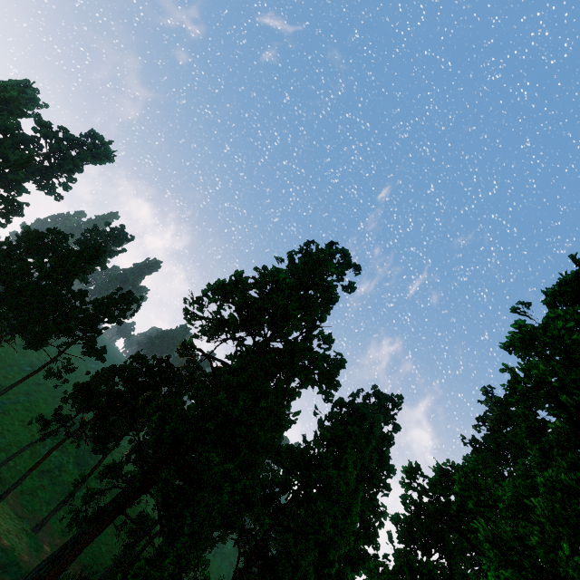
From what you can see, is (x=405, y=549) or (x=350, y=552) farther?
(x=350, y=552)

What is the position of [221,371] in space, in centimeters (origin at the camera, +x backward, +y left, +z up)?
(-3669, 866, -1026)

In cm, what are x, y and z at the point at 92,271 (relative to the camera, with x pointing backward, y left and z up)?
(-6744, 4584, 432)

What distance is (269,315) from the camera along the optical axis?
3912 centimetres

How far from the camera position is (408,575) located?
13664 millimetres

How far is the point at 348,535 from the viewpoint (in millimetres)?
17203

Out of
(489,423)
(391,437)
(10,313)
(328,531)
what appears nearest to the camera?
(328,531)

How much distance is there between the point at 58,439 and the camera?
57.7 metres

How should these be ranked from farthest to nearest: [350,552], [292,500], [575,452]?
1. [350,552]
2. [292,500]
3. [575,452]

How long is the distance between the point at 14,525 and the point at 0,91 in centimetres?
9104

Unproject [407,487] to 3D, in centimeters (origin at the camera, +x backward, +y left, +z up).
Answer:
(-1424, -576, -968)

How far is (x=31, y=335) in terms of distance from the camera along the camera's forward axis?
5184 centimetres

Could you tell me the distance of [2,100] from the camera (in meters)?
71.3

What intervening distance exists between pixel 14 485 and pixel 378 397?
45.4m

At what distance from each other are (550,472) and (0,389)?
85083 mm

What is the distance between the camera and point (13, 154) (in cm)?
6888

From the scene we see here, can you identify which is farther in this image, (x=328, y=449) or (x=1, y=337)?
(x=1, y=337)

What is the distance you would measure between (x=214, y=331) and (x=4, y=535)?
31.7 metres

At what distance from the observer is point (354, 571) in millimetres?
29719

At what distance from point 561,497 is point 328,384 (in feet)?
87.8

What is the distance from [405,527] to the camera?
15234 mm

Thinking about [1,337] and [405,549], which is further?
[1,337]

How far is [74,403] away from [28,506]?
1483 cm
